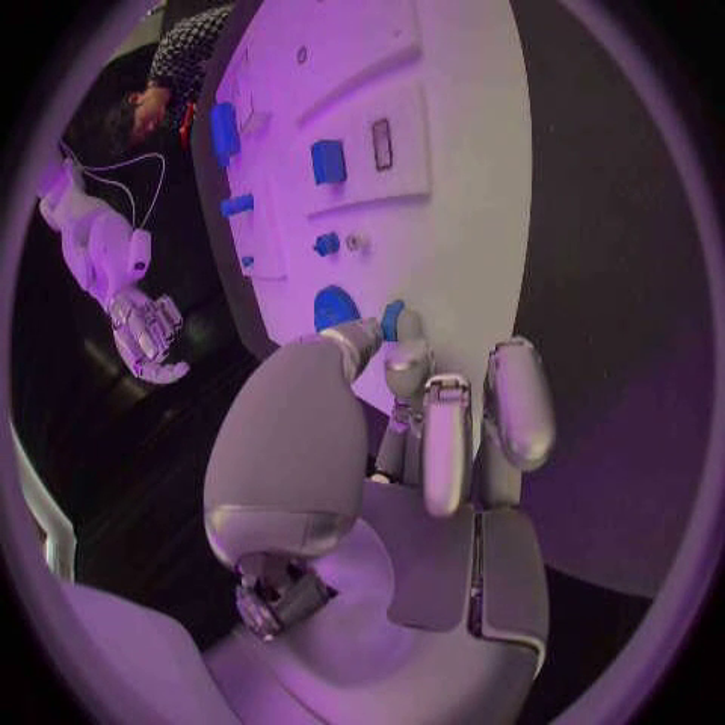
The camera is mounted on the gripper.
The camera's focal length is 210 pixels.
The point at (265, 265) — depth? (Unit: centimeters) 24.6 cm
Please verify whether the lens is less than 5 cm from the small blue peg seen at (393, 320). no
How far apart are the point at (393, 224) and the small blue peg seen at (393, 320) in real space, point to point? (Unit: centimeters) 5.1 cm
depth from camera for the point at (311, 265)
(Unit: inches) 7.8 in
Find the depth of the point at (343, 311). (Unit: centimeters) 17.7 cm
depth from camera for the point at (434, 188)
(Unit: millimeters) 94 mm
